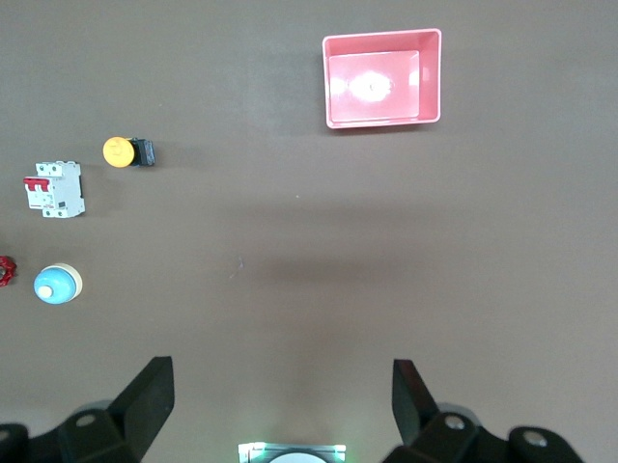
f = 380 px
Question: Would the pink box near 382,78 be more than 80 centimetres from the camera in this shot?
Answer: No.

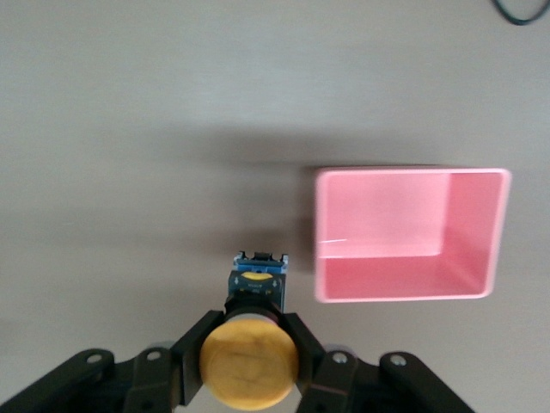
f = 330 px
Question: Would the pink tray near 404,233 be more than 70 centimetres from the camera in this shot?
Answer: No.

